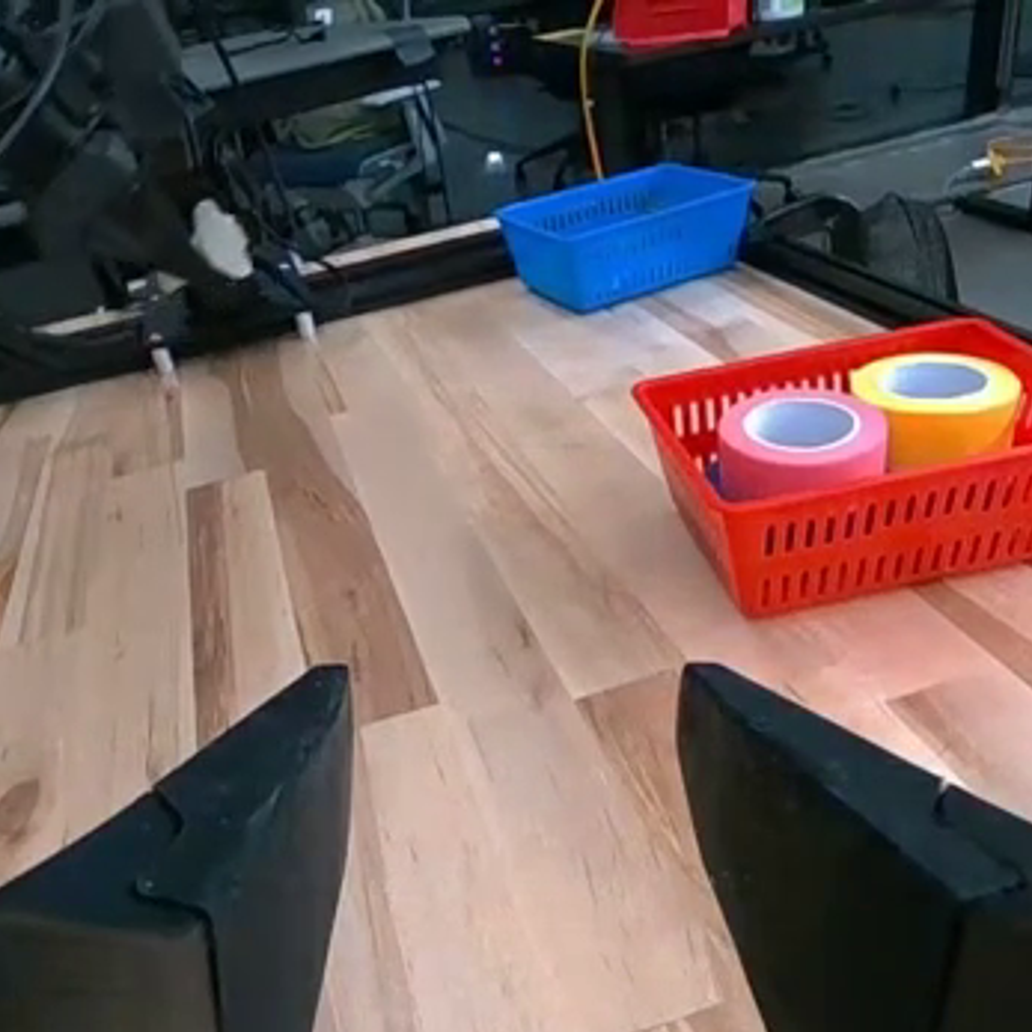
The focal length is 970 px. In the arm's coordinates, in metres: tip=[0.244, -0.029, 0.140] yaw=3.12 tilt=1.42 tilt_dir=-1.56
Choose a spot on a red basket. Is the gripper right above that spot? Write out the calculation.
Red basket: at (813, 548)
Spot straight below the gripper: below the picture
Error right in the picture ≈ 0.102 m
Error up in the picture ≈ 0.207 m
Picture right, in the arm's axes = (cos(yaw), sin(yaw)) = (cos(3.12), sin(3.12)) = (-1.000, 0.022)
Picture up, in the arm's axes = (-sin(yaw), cos(yaw)) = (-0.022, -1.000)
Move = error right · picture right + error up · picture up = 0.102 · (-1.000, 0.022) + 0.207 · (-0.022, -1.000) = (-0.107, -0.205) m
Target = tip + move = (0.244, -0.029) + (-0.107, -0.205) = (0.137, -0.234) m
Length of the move = √((-0.107)² + (-0.205)²) = 0.231 m
Lined up (within 0.02 m)? 0.231 ≥ 0.02, so no
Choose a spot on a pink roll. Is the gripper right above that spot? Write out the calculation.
Pink roll: at (798, 435)
Spot straight below the gripper: below the picture
Error right in the picture ≈ 0.110 m
Error up in the picture ≈ 0.250 m
Picture right, in the arm's axes = (cos(yaw), sin(yaw)) = (cos(3.12), sin(3.12)) = (-1.000, 0.022)
Picture up, in the arm's axes = (-sin(yaw), cos(yaw)) = (-0.022, -1.000)
Move = error right · picture right + error up · picture up = 0.110 · (-1.000, 0.022) + 0.250 · (-0.022, -1.000) = (-0.116, -0.248) m
Target = tip + move = (0.244, -0.029) + (-0.116, -0.248) = (0.128, -0.277) m
Length of the move = √((-0.116)² + (-0.248)²) = 0.274 m
Lined up (within 0.02 m)? 0.274 ≥ 0.02, so no
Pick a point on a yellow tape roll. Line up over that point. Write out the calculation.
Yellow tape roll: at (944, 397)
Spot straight below the gripper: below the picture
Error right in the picture ≈ 0.171 m
Error up in the picture ≈ 0.267 m
Picture right, in the arm's axes = (cos(yaw), sin(yaw)) = (cos(3.12), sin(3.12)) = (-1.000, 0.022)
Picture up, in the arm's axes = (-sin(yaw), cos(yaw)) = (-0.022, -1.000)
Move = error right · picture right + error up · picture up = 0.171 · (-1.000, 0.022) + 0.267 · (-0.022, -1.000) = (-0.177, -0.263) m
Target = tip + move = (0.244, -0.029) + (-0.177, -0.263) = (0.067, -0.292) m
Length of the move = √((-0.177)² + (-0.263)²) = 0.317 m
Lined up before moving (within 0.02 m)? 0.317 ≥ 0.02, so no
